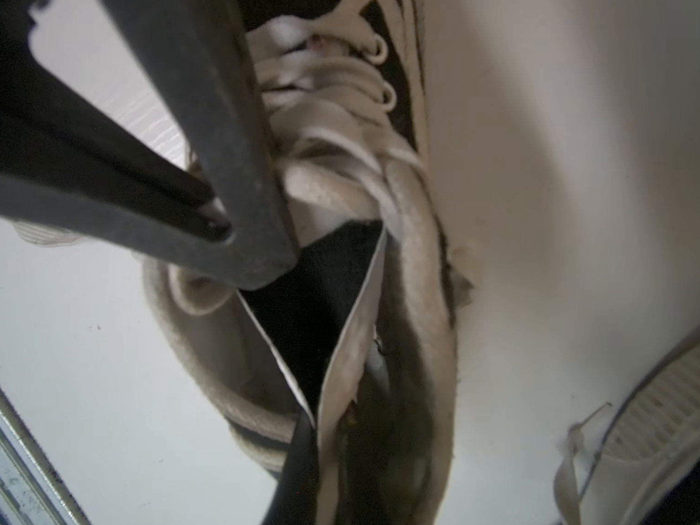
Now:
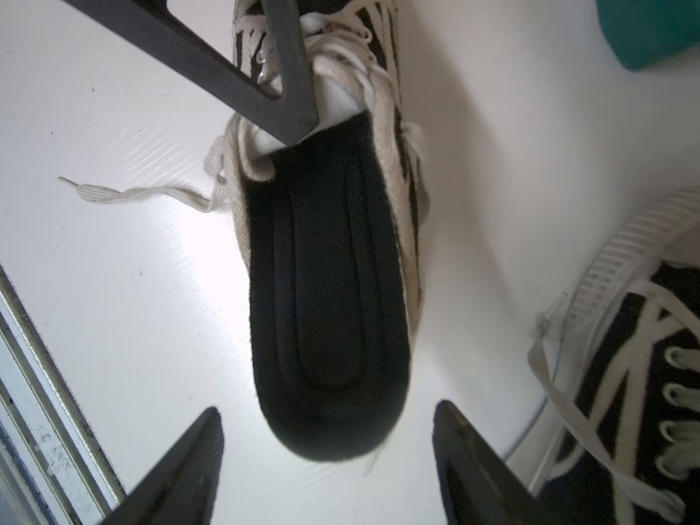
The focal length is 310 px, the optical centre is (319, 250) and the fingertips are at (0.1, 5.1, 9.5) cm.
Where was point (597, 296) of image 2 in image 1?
[658, 435]
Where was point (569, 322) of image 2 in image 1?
[610, 445]
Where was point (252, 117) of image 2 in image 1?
[183, 264]
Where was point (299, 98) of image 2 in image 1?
[261, 237]
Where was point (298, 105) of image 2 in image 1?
[261, 246]
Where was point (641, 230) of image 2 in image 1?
out of view
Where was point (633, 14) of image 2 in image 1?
out of view
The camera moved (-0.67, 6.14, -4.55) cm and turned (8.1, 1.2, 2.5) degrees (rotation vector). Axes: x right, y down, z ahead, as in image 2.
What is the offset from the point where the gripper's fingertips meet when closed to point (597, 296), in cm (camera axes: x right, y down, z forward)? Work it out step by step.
In image 1: (658, 435)
Lens distortion: small
With the camera's turn undone = (658, 435) rotated by (-8.1, -1.2, -2.5) degrees = (685, 478)
Parallax in y = 478 - 296 = 182 px
Pixels from centre = 478 - 250 = 228 px
Depth = (focal length × move down - pixels from centre × move ahead) / parallax = (310 × 6.14 - 228 × (-4.55)) / 182 = (1903.4 - (-1037.4)) / 182 = 2940.8 / 182 = 16.2 cm
Right of the camera ≈ 14.5 cm
Down from the camera ≈ 2.2 cm
From the fingertips = (right, down, depth) - fingertips = (14.5, 2.2, 16.2) - (0.1, 5.1, 9.5) = (14.4, -2.9, 6.7) cm
Would the fingertips close on that exact spot? no
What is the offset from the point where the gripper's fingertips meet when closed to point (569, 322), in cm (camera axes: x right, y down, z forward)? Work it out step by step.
In image 1: (610, 445)
Lens distortion: small
With the camera's turn undone = (610, 445) rotated by (-8.1, -1.2, -2.5) degrees = (637, 493)
Parallax in y = 493 - 322 = 171 px
Pixels from centre = 493 - 250 = 243 px
Depth = (focal length × move down - pixels from centre × move ahead) / parallax = (310 × 6.14 - 243 × (-4.55)) / 171 = (1903.4 - (-1105.65)) / 171 = 3009.05 / 171 = 17.6 cm
Right of the camera ≈ 14.2 cm
Down from the camera ≈ 3.8 cm
From the fingertips = (right, down, depth) - fingertips = (14.2, 3.8, 17.6) - (0.1, 5.1, 9.5) = (14.1, -1.3, 8.1) cm
Would the fingertips close on that exact spot? no
